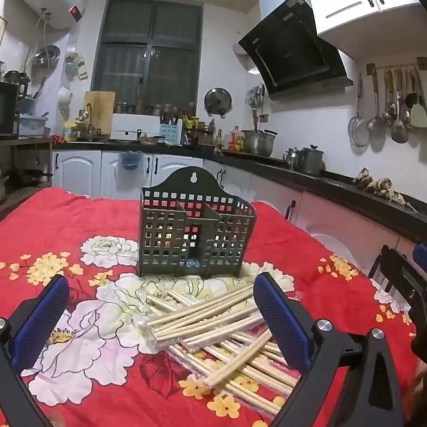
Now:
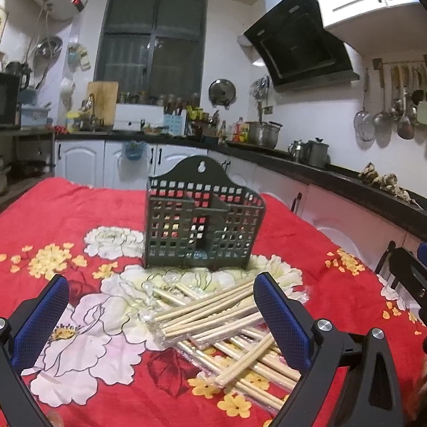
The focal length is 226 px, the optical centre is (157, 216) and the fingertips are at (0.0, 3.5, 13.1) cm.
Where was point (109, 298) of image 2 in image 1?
[104, 304]
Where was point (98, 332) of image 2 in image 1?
[93, 336]
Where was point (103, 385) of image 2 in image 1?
[97, 385]
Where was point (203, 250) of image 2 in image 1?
[195, 258]
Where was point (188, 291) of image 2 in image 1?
[181, 298]
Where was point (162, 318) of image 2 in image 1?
[155, 323]
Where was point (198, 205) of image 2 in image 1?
[190, 215]
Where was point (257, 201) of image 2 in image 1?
[248, 211]
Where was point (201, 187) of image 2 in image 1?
[193, 198]
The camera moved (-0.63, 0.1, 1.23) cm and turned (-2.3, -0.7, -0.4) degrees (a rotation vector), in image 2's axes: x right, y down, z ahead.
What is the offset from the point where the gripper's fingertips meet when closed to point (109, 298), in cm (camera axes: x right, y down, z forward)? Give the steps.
Same point in image 1: (104, 304)
Lens distortion: small
Without the rotation = (104, 304) rotated by (2.3, 0.7, 0.4) degrees = (107, 293)
Shift in y = 293 − 298 = -5 px, too small to triangulate
Estimated depth ≈ 24.9 cm
Right of the camera ≈ -5.7 cm
Down from the camera ≈ 9.6 cm
Offset = (right, down, depth) − fingertips = (-5.7, 9.6, 24.9) − (0.0, 3.5, 13.1) = (-5.7, 6.1, 11.8) cm
Between the fingers? no
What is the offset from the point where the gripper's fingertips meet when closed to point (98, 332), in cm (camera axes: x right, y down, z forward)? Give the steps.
Same point in image 1: (93, 336)
Lens distortion: too large to triangulate
Estimated depth ≈ 19.9 cm
Right of the camera ≈ -6.0 cm
Down from the camera ≈ 11.6 cm
Offset = (right, down, depth) − fingertips = (-6.0, 11.6, 19.9) − (0.0, 3.5, 13.1) = (-6.0, 8.1, 6.8) cm
Between the fingers? no
